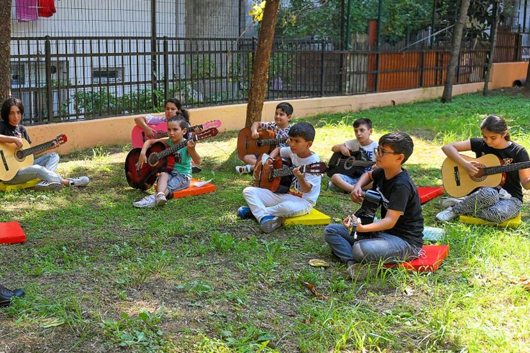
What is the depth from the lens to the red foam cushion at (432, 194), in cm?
712.9
